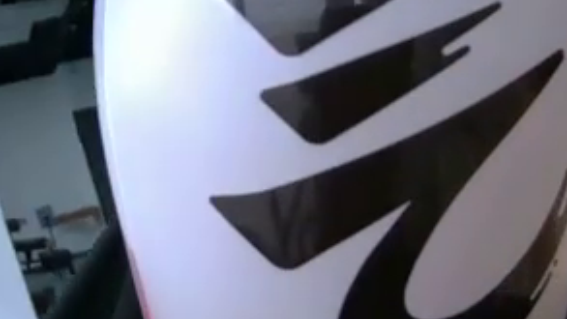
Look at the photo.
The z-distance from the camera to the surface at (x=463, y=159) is 68mm.
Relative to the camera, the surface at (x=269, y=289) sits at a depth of 71mm.
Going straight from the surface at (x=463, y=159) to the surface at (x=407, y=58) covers 13mm.
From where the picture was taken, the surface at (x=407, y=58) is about 65mm away.
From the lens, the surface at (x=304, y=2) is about 65mm away.
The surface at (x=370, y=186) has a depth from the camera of 67mm.
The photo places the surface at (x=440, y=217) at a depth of 69mm.
